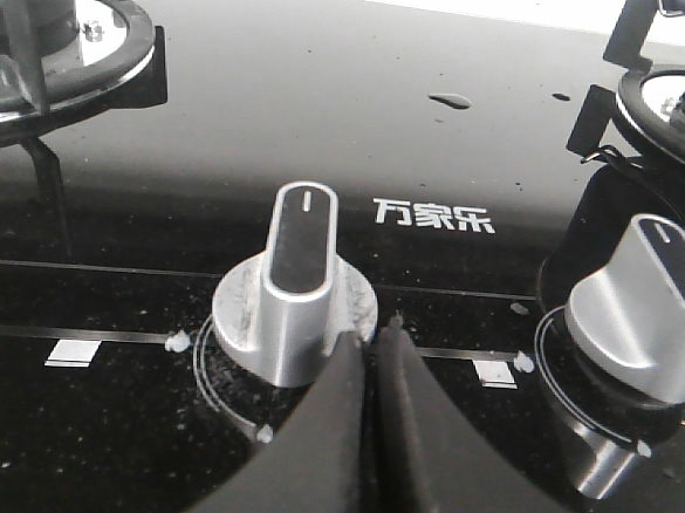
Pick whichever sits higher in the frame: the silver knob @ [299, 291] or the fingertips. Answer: the silver knob @ [299, 291]
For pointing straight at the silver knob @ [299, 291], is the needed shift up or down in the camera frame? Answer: up
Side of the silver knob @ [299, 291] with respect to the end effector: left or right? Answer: left
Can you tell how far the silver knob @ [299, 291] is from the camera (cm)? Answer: 12.6
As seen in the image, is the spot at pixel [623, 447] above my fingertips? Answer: no
